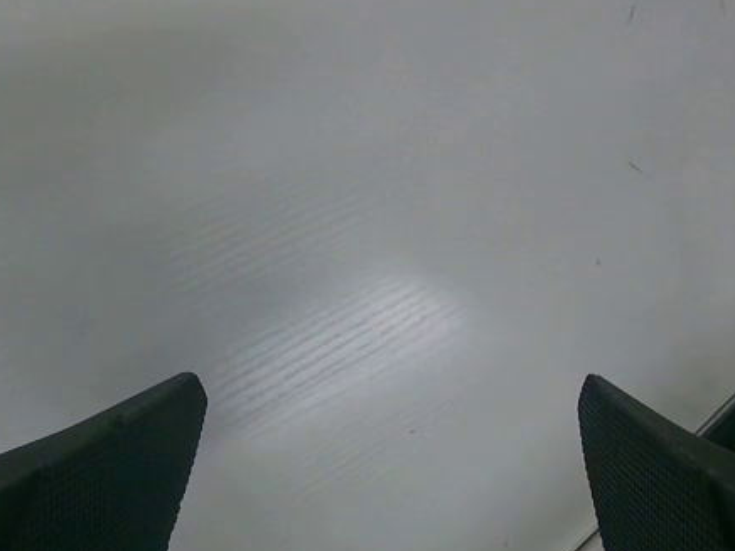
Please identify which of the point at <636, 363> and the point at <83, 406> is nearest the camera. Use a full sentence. Of the point at <636, 363> and the point at <83, 406>, nearest the camera position is the point at <83, 406>.
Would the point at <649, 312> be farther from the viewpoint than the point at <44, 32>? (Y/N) Y
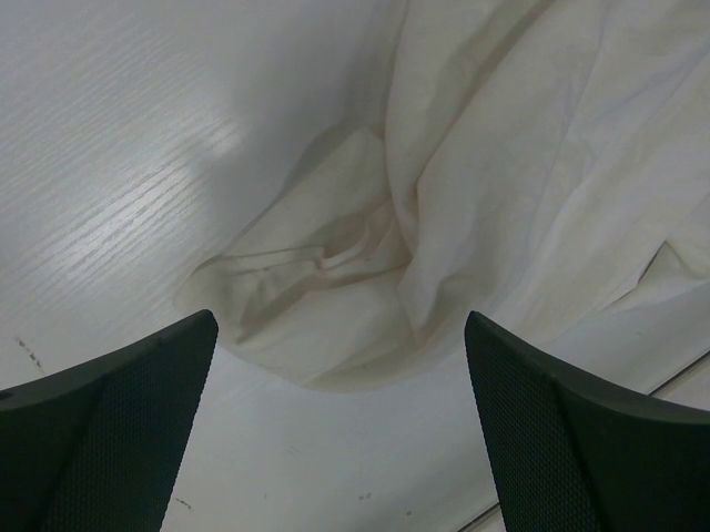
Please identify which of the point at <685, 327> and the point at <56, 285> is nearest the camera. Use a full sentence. Of the point at <685, 327> and the point at <56, 285>, nearest the camera position is the point at <56, 285>.
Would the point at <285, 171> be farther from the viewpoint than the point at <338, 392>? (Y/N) N
